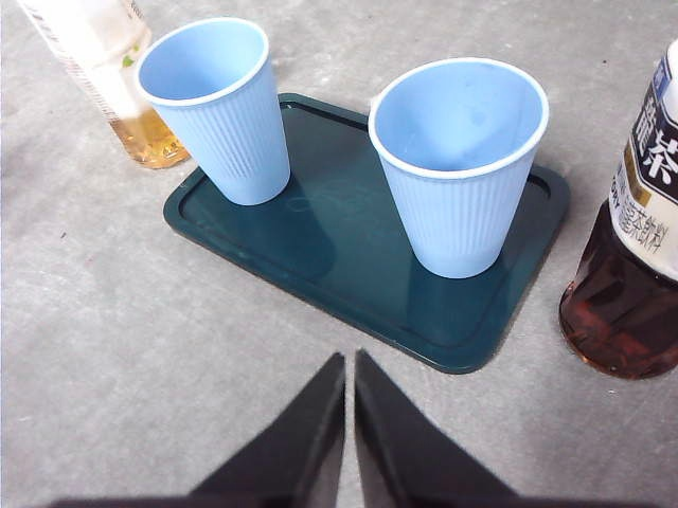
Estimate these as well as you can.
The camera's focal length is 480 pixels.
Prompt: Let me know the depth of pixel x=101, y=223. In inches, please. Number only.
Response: 15.4

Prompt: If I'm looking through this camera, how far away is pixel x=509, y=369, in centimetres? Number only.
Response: 26.9

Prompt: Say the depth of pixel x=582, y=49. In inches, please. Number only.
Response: 16.1

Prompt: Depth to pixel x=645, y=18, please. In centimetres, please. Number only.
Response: 41.6

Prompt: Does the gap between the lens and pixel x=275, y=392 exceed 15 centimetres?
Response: yes

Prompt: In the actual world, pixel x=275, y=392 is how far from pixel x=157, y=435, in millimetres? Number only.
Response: 74

